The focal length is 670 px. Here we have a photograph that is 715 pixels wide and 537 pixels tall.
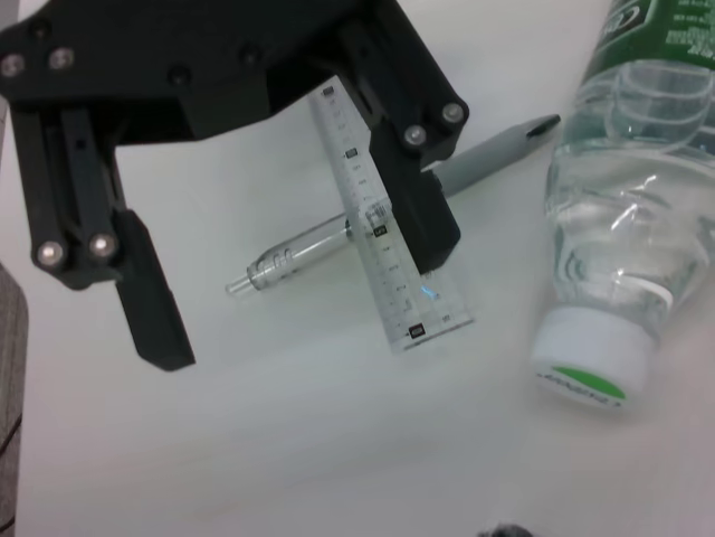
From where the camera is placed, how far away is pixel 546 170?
265mm

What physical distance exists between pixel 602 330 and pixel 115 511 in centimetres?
17.8

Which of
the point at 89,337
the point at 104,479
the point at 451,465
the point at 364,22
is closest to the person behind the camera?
the point at 364,22

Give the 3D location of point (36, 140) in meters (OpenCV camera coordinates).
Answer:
(-0.071, -0.028, 0.147)

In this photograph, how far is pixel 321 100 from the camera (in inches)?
12.50

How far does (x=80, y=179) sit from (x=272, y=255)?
128 millimetres

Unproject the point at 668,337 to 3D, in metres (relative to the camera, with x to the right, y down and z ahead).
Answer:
(0.098, 0.022, 0.219)

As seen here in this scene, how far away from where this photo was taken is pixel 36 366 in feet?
0.940

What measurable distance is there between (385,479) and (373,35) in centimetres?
13.8

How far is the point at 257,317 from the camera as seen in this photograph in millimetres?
268

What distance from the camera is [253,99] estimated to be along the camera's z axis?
15.9 centimetres

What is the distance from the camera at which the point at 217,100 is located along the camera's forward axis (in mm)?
154

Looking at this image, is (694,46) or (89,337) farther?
(89,337)

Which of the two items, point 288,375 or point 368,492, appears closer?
point 368,492

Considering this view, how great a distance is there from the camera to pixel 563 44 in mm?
296

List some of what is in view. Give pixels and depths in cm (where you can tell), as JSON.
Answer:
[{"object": "pen", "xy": [303, 253], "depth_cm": 26.8}, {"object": "clear ruler", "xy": [385, 257]}, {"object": "clear bottle", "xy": [626, 224]}]

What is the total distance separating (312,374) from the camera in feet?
0.815

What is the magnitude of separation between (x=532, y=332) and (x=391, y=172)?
9.5cm
